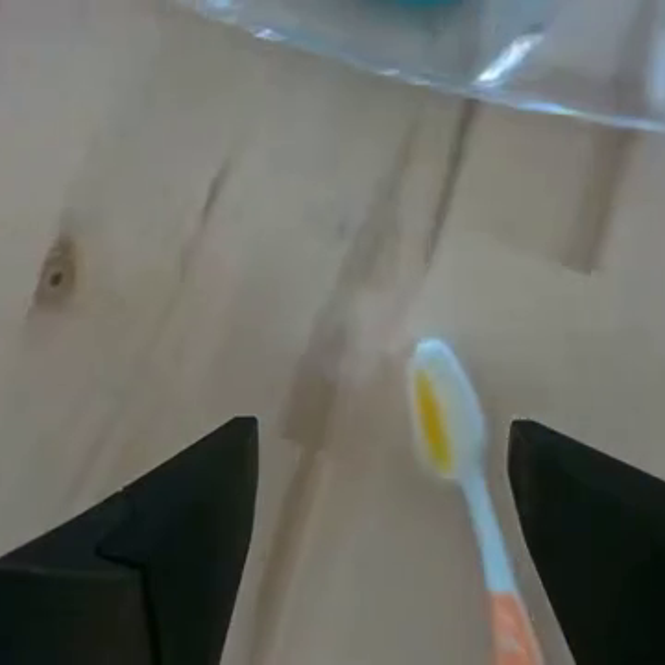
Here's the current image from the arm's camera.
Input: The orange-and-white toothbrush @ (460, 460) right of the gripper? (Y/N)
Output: Y
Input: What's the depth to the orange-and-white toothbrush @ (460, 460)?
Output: 15.3 cm
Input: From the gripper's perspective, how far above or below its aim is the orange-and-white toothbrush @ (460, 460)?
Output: Down by 2.6 cm
